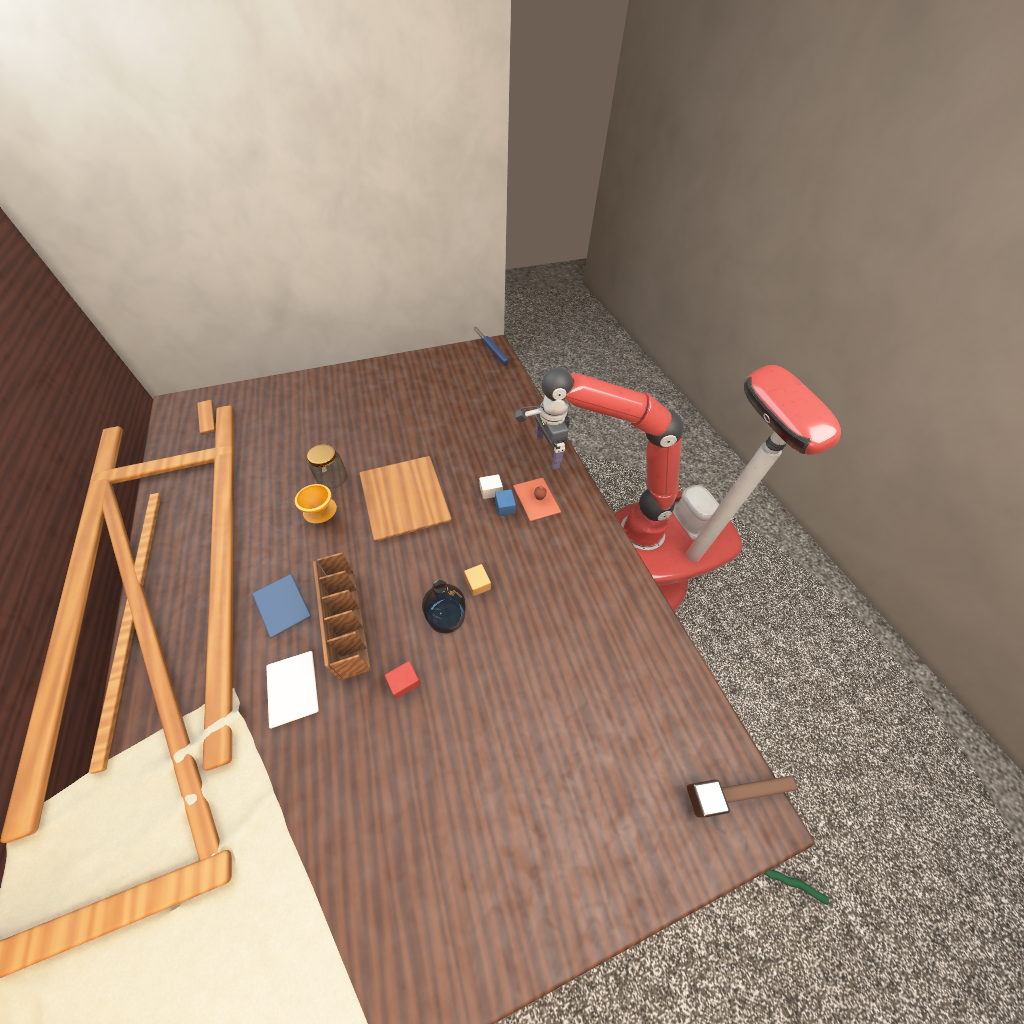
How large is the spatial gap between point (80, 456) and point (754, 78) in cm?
317.3

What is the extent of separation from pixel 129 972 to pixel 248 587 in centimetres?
68.4

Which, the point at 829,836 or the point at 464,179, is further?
the point at 464,179

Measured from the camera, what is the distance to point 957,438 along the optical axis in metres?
1.534

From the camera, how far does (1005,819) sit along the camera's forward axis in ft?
4.998

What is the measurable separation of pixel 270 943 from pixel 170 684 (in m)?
0.533

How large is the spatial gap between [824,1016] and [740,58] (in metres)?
3.494

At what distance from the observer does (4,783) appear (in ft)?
3.541

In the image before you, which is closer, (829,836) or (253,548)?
(253,548)

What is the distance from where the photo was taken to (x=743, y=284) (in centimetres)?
219.1

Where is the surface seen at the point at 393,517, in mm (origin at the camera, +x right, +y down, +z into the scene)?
(-335, 16, 1225)

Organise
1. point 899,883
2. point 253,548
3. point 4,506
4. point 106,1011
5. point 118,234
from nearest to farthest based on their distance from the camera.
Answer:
1. point 106,1011
2. point 253,548
3. point 4,506
4. point 899,883
5. point 118,234

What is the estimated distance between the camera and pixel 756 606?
196.9 centimetres

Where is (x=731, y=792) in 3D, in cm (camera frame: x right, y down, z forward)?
(43.2, 55.3, 85.5)

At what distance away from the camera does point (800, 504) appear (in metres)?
2.213

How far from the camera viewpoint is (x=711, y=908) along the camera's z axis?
135.9 cm

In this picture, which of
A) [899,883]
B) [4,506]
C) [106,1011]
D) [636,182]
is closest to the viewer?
[106,1011]

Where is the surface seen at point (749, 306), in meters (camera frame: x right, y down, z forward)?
(1.200, -1.038, 2.191)

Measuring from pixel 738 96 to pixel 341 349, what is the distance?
2.268 metres

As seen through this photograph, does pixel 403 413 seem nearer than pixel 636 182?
Yes

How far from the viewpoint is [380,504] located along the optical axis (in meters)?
1.250

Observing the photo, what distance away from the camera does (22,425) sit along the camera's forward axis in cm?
143.0

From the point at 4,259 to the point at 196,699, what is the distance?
183.3cm
